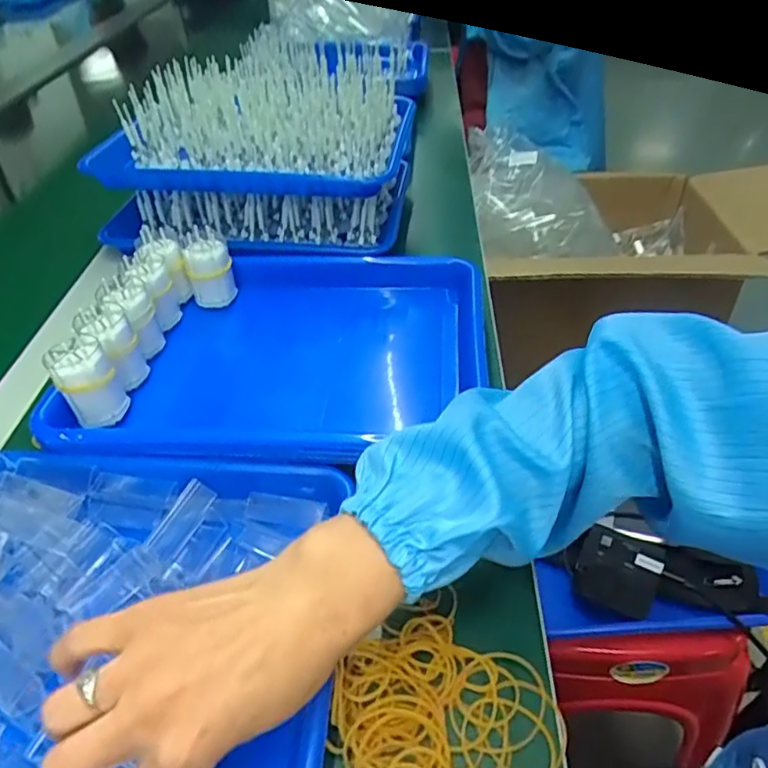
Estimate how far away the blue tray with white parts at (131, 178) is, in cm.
69.5
